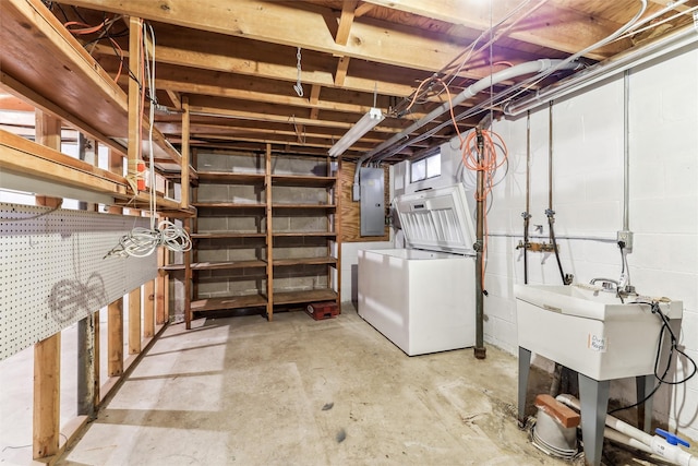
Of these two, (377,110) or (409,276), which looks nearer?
(377,110)

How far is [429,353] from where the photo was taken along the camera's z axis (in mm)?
2641

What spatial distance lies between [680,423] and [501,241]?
1529 mm

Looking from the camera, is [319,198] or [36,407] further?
[319,198]

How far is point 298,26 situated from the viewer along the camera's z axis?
5.37 feet

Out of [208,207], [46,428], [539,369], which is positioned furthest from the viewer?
[208,207]

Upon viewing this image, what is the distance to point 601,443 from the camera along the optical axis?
1.35 m

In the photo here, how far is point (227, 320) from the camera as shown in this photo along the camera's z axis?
12.1 feet

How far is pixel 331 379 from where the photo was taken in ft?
7.37

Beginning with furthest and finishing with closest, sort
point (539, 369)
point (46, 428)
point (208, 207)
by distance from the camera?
point (208, 207)
point (539, 369)
point (46, 428)

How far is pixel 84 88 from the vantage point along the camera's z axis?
1.21m

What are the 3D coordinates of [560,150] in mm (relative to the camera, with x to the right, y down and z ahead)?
(1585, -623, 2186)

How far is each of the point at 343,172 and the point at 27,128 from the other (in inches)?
130

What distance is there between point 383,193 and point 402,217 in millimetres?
875

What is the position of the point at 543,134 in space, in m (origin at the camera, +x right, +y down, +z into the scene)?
(1.55, -0.78, 2.31)

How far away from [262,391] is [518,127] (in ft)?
9.76

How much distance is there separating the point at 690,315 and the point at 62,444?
3408 mm

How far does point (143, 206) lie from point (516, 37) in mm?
2460

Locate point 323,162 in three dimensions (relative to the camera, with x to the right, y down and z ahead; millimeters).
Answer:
(-380, -1051, 4312)

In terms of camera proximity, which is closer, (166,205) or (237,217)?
(166,205)

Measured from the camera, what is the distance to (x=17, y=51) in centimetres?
99

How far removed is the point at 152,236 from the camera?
4.66 feet

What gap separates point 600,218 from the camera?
193 cm
